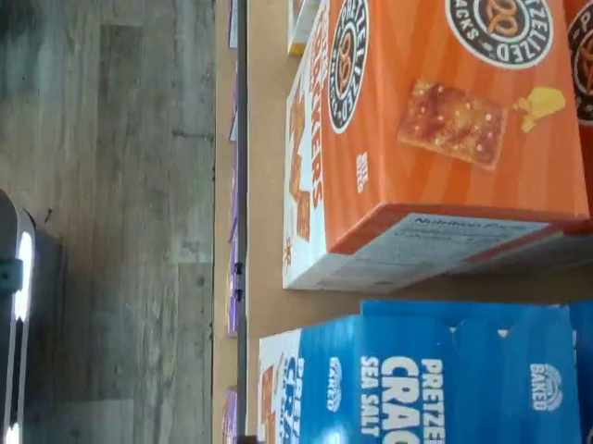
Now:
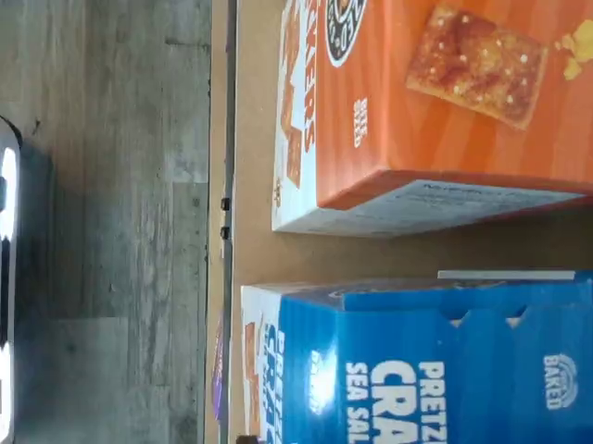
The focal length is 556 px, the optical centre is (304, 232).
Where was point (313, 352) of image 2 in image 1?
[332, 359]
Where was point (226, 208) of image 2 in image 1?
[239, 272]
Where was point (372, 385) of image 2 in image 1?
[382, 376]
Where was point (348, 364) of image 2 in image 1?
[363, 358]
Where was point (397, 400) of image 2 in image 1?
[402, 389]
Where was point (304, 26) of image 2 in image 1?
[309, 106]
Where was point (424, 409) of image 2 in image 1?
[425, 398]
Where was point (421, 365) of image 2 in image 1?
[423, 361]
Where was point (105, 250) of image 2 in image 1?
[111, 332]
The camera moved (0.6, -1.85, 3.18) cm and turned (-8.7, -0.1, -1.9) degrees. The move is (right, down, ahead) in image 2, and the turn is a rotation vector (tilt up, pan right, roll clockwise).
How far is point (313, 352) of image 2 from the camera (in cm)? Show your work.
Same point in image 1: (332, 359)
Lens distortion: small
With the camera's turn undone = (332, 359) rotated by (8.7, 0.1, 1.9) degrees = (330, 273)
Parallax in y = 273 − 352 = -79 px
Pixels from centre = 273 − 232 = 41 px
Depth = (focal length × move down − pixels from centre × move ahead) / parallax = (556 × (-1.85) − 41 × 3.18) / (-79) = (-1028.6 − 130.38) / (-79) = -1158.98 / (-79) = 14.7 cm
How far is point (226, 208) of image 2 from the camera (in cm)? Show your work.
Same point in image 1: (239, 272)
Lens distortion: small
With the camera's turn undone = (239, 272) rotated by (8.7, 0.1, 1.9) degrees = (240, 185)
Parallax in y = 185 − 208 = -23 px
Pixels from centre = 185 − 232 = -47 px
Depth = (focal length × move down − pixels from centre × move ahead) / parallax = (556 × (-1.85) − (-47) × 3.18) / (-23) = (-1028.6 − (-149.46)) / (-23) = -879.14 / (-23) = 38.2 cm
